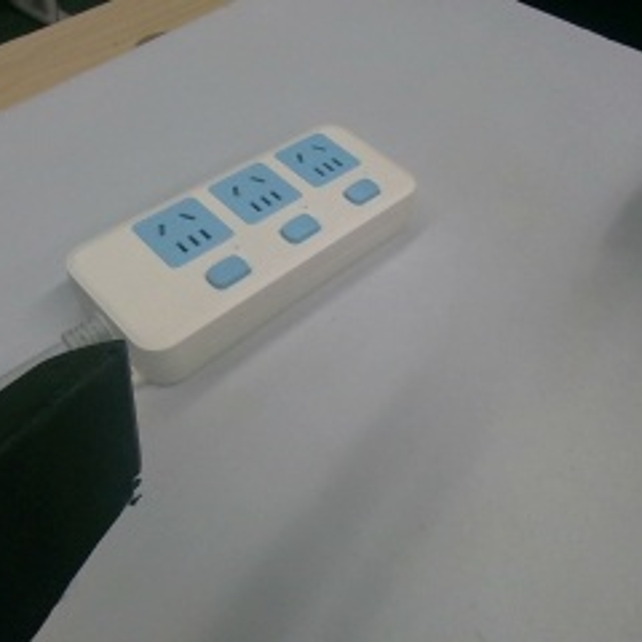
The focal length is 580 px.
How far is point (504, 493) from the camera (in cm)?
23.9
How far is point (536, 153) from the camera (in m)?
0.377
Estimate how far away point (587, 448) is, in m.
0.256
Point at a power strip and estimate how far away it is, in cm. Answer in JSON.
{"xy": [188, 274], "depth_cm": 24.9}
